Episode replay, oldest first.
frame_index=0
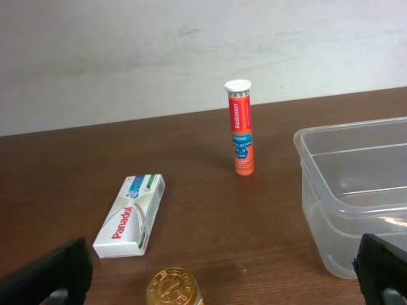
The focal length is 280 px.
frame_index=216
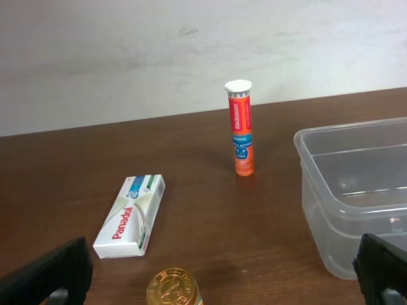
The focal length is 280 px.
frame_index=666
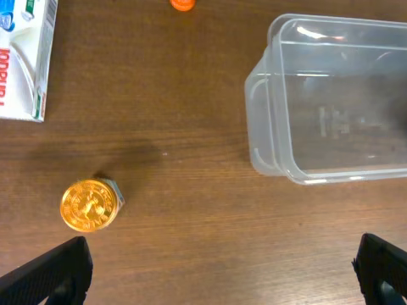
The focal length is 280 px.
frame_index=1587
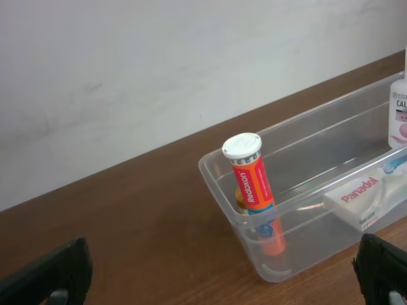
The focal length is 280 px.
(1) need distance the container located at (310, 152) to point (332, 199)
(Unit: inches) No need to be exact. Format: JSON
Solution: {"result_in": 5}
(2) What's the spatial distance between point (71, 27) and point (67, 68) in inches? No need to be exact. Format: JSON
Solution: {"result_in": 3}
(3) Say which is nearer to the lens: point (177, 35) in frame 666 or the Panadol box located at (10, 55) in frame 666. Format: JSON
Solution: {"result": "Panadol box located at (10, 55) in frame 666"}
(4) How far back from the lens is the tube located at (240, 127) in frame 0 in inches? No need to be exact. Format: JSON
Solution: {"result_in": 14}
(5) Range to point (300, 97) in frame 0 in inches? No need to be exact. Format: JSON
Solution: {"result_in": 24}
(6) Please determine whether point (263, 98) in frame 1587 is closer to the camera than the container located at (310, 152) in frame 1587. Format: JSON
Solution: {"result": false}
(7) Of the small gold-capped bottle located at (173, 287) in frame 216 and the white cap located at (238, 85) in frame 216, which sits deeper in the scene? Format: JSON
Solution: {"result": "white cap"}
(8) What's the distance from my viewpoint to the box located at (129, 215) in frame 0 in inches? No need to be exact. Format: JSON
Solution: {"result_in": 13}
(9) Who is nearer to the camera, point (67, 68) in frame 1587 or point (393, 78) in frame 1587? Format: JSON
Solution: {"result": "point (393, 78) in frame 1587"}
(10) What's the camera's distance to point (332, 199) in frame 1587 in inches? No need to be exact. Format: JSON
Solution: {"result_in": 9}
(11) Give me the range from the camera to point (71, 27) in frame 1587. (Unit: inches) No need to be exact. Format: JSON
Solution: {"result_in": 20}
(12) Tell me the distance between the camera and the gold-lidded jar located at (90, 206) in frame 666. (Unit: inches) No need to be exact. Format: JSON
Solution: {"result_in": 8}
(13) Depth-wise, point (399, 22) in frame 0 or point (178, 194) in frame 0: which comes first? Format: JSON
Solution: {"result": "point (178, 194) in frame 0"}
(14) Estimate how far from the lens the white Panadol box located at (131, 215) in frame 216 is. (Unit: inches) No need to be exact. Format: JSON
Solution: {"result_in": 13}
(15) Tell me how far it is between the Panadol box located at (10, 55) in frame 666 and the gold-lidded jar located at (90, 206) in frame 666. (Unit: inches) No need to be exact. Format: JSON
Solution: {"result_in": 6}
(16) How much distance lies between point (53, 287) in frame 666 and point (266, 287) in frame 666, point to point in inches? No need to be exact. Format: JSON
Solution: {"result_in": 10}
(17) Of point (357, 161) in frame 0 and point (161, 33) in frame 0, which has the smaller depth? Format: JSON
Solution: {"result": "point (357, 161) in frame 0"}
